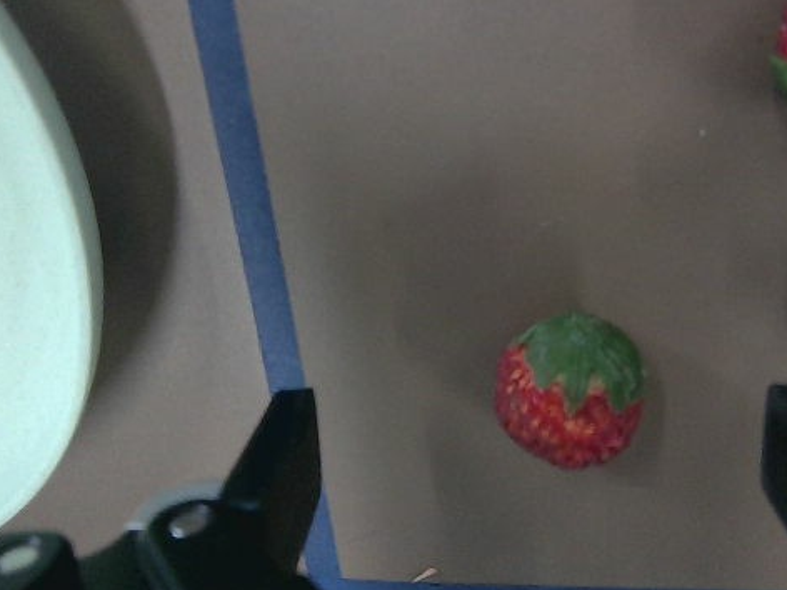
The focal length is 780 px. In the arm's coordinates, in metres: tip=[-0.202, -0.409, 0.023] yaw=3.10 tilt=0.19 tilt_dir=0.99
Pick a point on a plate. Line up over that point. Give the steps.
Plate: at (20, 289)
Where the gripper would land: (539, 410)
Offset right in the picture ≈ -0.118 m
Offset up in the picture ≈ 0.018 m
Picture right, in the arm's axes = (cos(yaw), sin(yaw)) = (cos(3.10), sin(3.10)) = (-0.999, 0.042)
Picture up, in the arm's axes = (-sin(yaw), cos(yaw)) = (-0.042, -0.999)
Move = offset right * picture right + offset up * picture up = -0.118 * (-0.999, 0.042) + 0.018 * (-0.042, -0.999) = (0.117, -0.023) m
Goal = tip + move = (-0.202, -0.409) + (0.117, -0.023) = (-0.085, -0.432) m
Distance to move = sqrt(0.117^2 + (-0.023)^2) = 0.119 m
Lined up before the move (within 0.02 m)? 0.119 >= 0.02, so no
